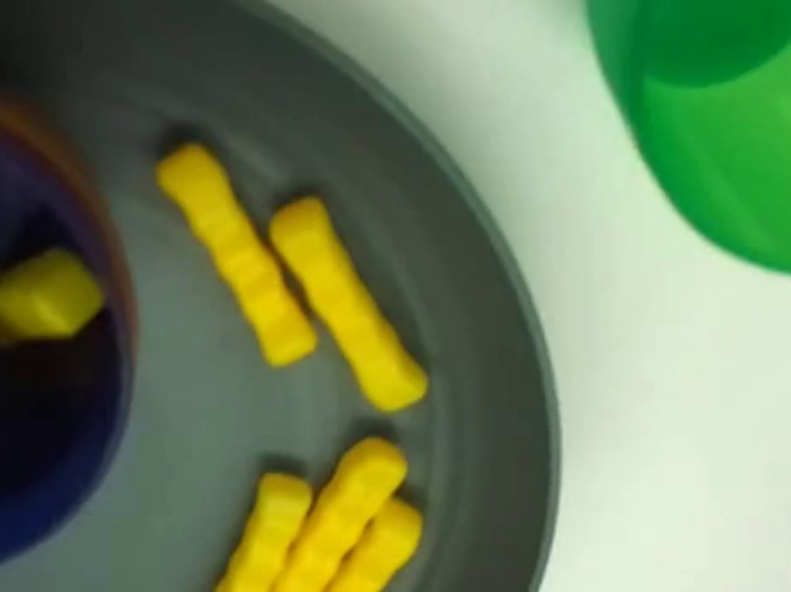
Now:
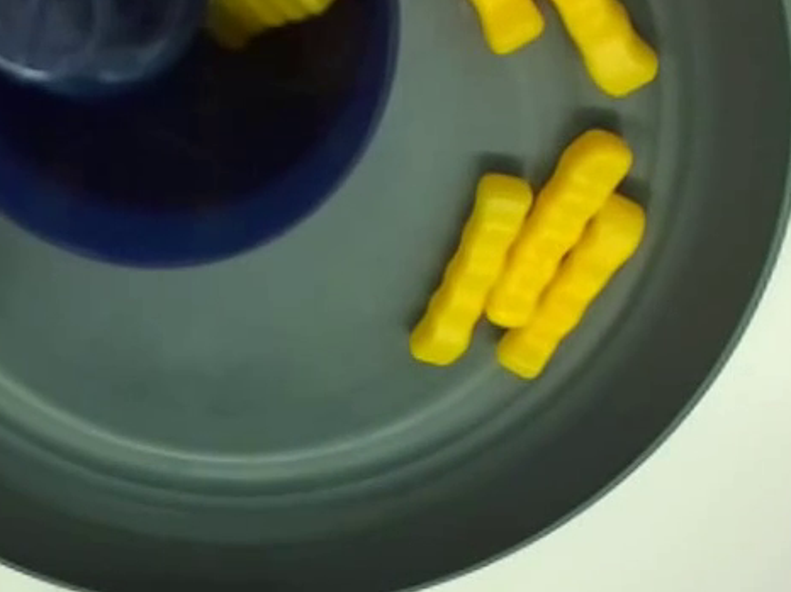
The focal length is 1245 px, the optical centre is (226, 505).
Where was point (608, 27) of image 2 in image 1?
[379, 347]
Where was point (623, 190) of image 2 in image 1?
[401, 495]
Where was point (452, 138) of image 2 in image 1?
[235, 437]
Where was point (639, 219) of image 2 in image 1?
[417, 522]
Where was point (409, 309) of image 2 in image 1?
out of view
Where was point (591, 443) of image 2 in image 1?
out of view
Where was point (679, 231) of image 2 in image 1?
[456, 537]
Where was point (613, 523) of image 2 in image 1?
out of view
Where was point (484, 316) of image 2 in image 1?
out of view
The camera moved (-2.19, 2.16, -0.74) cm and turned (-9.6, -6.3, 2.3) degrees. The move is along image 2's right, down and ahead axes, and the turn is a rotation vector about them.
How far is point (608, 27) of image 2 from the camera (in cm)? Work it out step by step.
In image 1: (379, 347)
Lens distortion: small
With the camera's turn undone = (379, 347) rotated by (9.6, 6.3, -2.3) degrees = (518, 113)
Parallax in x = 518 - 608 = -90 px
Pixels from centre = 518 - 226 = 292 px
Depth = (focal length * move right - pixels from centre * move ahead) / parallax = (1245 * (-2.19) - 292 * (-0.74)) / (-90) = (-2726.55 - (-216.08)) / (-90) = -2510.47 / (-90) = 27.9 cm
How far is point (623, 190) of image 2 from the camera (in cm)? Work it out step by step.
In image 1: (401, 495)
Lens distortion: small
With the camera's turn undone = (401, 495) rotated by (9.6, 6.3, -2.3) degrees = (543, 271)
Parallax in y = 271 - 190 = 81 px
Pixels from centre = 271 - 505 = -234 px
Depth = (focal length * move down - pixels from centre * move ahead) / parallax = (1245 * 2.16 - (-234) * (-0.74)) / 81 = (2689.2 - 173.16) / 81 = 2516.04 / 81 = 31.1 cm
